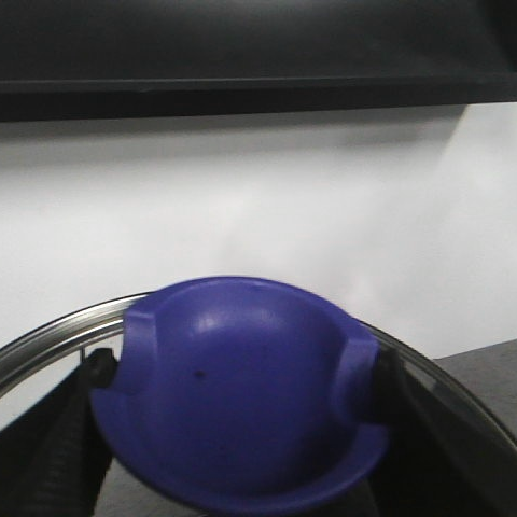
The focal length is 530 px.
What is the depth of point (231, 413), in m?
0.107
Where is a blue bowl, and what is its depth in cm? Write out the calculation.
Pixel: (235, 406)
Endpoints: (92, 396), (369, 396)
Size in pixels = 369 - 92 = 277 px
Real size ~ 5.3 cm
Depth = focal length * real size / size in pixels = 530 * 5.3 / 277 = 10.1 cm
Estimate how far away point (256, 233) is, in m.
0.452
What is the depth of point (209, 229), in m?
0.434
